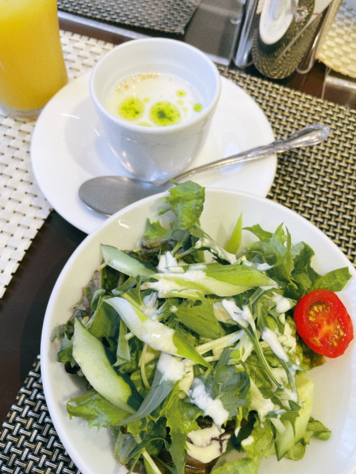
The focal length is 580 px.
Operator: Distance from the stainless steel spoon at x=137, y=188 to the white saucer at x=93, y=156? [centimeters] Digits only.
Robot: 4.0
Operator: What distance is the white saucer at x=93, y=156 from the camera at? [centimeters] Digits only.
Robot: 38.6
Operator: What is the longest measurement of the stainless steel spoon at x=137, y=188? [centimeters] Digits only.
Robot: 16.2
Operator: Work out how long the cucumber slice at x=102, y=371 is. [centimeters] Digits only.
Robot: 5.3
